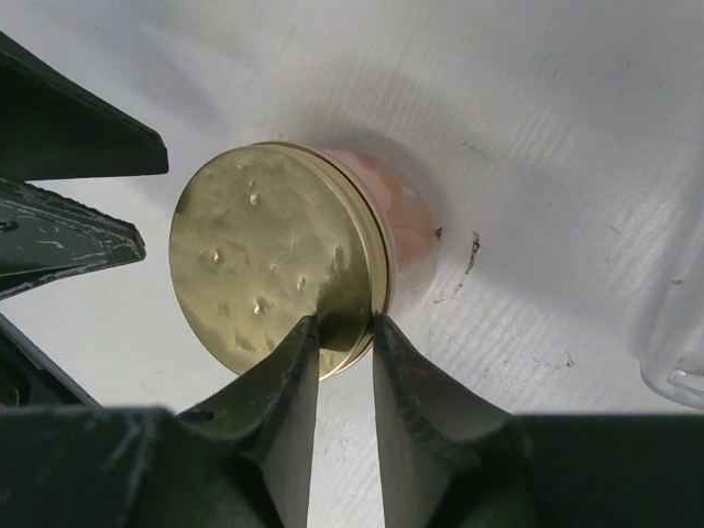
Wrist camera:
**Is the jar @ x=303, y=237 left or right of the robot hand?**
left

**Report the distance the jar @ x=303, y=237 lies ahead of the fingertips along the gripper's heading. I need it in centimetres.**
1.7

